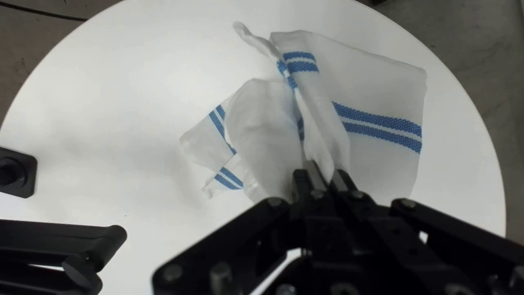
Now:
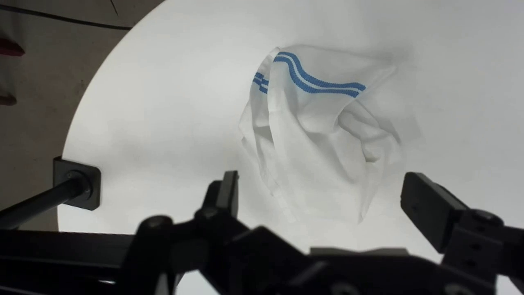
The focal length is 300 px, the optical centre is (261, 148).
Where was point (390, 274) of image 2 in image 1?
on the gripper
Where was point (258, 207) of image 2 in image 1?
[192, 203]
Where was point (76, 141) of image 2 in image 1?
[12, 129]
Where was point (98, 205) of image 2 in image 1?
[32, 193]
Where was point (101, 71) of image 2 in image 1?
[43, 62]
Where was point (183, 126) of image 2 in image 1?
[125, 123]
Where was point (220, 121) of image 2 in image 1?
[161, 121]
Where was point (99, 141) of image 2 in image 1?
[37, 131]
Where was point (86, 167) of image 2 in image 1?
[21, 155]
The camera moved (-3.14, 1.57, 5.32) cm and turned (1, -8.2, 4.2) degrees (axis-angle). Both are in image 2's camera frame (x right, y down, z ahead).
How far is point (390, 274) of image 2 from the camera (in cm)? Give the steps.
Same point in image 1: it moves with the camera, so can't triangulate
Estimated depth ~ 8.8 cm
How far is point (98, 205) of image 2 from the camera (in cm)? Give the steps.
Same point in image 1: (32, 193)
Lens distortion: small
Corrected for the turn = (32, 193) rotated by (-1, 8.2, -4.2) degrees = (97, 208)
Disparity in y = 208 - 205 = 3 px, too small to triangulate
Estimated depth ~ 51.4 cm
